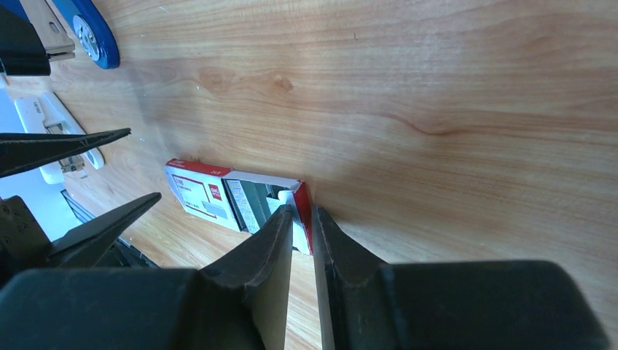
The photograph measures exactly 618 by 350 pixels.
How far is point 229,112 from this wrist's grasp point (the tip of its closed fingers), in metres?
0.059

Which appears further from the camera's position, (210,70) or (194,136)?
(194,136)

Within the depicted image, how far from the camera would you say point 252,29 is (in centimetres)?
12.3

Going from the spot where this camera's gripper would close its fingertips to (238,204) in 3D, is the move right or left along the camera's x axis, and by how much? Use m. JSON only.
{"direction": "left", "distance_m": 0.032}

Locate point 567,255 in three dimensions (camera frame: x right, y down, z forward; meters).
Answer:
(0.074, 0.023, 0.088)

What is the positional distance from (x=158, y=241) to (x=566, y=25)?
1.309ft

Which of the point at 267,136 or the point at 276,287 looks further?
the point at 267,136

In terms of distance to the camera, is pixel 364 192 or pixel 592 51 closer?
pixel 592 51

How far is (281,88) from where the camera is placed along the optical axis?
0.420ft

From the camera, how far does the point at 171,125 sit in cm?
20.6

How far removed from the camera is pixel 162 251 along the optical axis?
381 millimetres

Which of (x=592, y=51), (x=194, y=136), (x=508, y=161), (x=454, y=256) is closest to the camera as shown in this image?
(x=592, y=51)

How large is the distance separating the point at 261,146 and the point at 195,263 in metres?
0.213

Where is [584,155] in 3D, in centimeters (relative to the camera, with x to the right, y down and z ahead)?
(6.8, -0.4, 7.5)

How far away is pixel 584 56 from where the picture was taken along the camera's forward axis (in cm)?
6.7

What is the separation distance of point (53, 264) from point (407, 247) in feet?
0.673

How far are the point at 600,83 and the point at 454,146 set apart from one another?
0.115 feet

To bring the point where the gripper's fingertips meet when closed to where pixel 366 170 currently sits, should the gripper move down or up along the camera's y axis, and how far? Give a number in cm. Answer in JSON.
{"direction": "up", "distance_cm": 1.9}

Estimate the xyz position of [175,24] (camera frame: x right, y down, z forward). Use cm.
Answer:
(-6.4, -7.3, 15.3)

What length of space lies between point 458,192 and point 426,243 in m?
0.027

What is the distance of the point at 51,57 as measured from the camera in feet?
0.614

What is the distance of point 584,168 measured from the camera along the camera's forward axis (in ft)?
0.250

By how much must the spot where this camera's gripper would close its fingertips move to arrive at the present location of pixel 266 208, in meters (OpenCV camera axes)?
(-0.015, 0.000, 0.013)

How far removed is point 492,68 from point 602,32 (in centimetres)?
2.0

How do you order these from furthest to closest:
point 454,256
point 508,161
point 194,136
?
point 194,136 → point 454,256 → point 508,161

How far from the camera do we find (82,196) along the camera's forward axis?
0.563 meters

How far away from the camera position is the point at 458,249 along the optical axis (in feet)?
0.362
